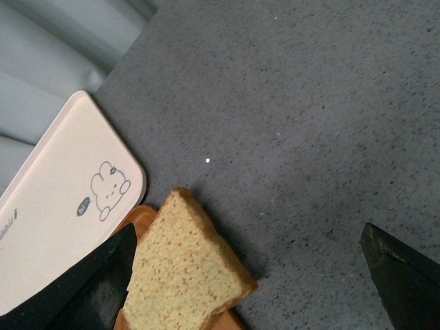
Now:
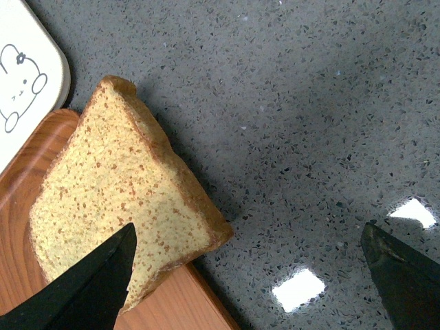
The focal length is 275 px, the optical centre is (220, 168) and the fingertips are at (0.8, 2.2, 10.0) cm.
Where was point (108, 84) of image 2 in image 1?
[176, 192]
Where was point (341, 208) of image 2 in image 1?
[329, 267]
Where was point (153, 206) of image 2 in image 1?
[205, 269]
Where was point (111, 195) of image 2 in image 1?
[178, 263]
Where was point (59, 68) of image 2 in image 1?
[139, 177]
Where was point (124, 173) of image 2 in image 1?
[186, 248]
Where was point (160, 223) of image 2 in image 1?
[210, 280]
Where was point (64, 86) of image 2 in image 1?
[142, 189]
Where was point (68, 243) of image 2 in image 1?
[147, 299]
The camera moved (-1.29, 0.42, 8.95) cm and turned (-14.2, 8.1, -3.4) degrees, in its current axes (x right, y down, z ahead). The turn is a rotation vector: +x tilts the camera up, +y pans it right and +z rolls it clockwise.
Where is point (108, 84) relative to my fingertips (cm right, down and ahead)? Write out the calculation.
In image 1: (176, 192)
Lens distortion: small
With the camera's turn undone = (176, 192) rotated by (14.2, -8.1, 3.4) degrees = (135, 119)
Parallax in y = 119 - 84 = 35 px
Pixels from centre = 119 - 168 = -49 px
Depth = (focal length * move down - pixels from centre * move ahead) / parallax = (275 * 0.42 - (-49) * 8.95) / 35 = (115.5 - (-438.55)) / 35 = 554.05 / 35 = 15.8 cm
Right of the camera = (x - centre x) * depth / focal length = (108 - 220) * 15.8 / 275 = -6.4 cm
Down from the camera = (y - centre y) * depth / focal length = (84 - 168) * 15.8 / 275 = -4.8 cm
Offset = (right, down, depth) - fingertips = (-6.4, -4.8, 15.8) - (0.8, 2.2, 10.0) = (-7.2, -7.0, 5.8) cm
Between the fingers? no
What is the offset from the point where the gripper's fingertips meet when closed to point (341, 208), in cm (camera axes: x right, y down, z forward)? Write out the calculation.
In image 1: (329, 267)
Lens distortion: small
With the camera's turn undone = (329, 267) rotated by (14.2, -8.1, 3.4) degrees = (278, 197)
Parallax in x = 278 - 341 = -63 px
Pixels from centre = 278 - 220 = 58 px
Depth = (focal length * move right - pixels from centre * move ahead) / parallax = (275 * (-1.29) - 58 * 8.95) / (-63) = (-354.75 - 519.1) / (-63) = -873.85 / (-63) = 13.9 cm
Right of the camera = (x - centre x) * depth / focal length = (341 - 220) * 13.9 / 275 = 6.1 cm
Down from the camera = (y - centre y) * depth / focal length = (208 - 168) * 13.9 / 275 = 2.0 cm
Offset = (right, down, depth) - fingertips = (6.1, 2.0, 13.9) - (0.8, 2.2, 10.0) = (5.3, -0.2, 3.9) cm
Between the fingers? no
